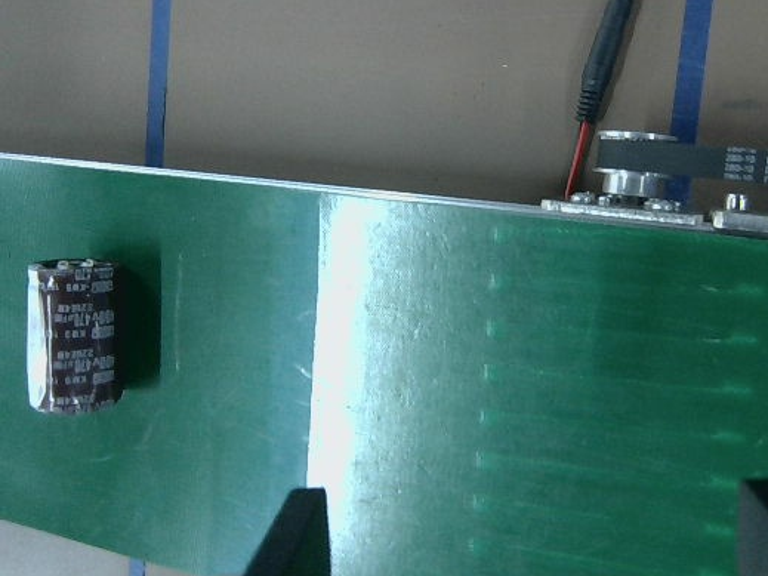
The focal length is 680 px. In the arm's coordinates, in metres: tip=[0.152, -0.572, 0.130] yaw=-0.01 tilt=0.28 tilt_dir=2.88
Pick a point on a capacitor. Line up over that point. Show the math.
Capacitor: at (74, 370)
Going straight down, the gripper lands at: (566, 426)
Gap right in the picture ≈ -0.174 m
Gap up in the picture ≈ 0.014 m
Picture right, in the arm's axes = (cos(yaw), sin(yaw)) = (cos(-0.01), sin(-0.01)) = (1.000, -0.010)
Picture up, in the arm's axes = (-sin(yaw), cos(yaw)) = (0.010, 1.000)
Move = gap right * picture right + gap up * picture up = -0.174 * (1.000, -0.010) + 0.014 * (0.010, 1.000) = (-0.174, 0.016) m
New position = tip + move = (0.152, -0.572) + (-0.174, 0.016) = (-0.022, -0.556) m
Length of the move = sqrt((-0.174)^2 + 0.016^2) = 0.175 m
Lined up already (within 0.02 m)? 0.175 >= 0.02, so no
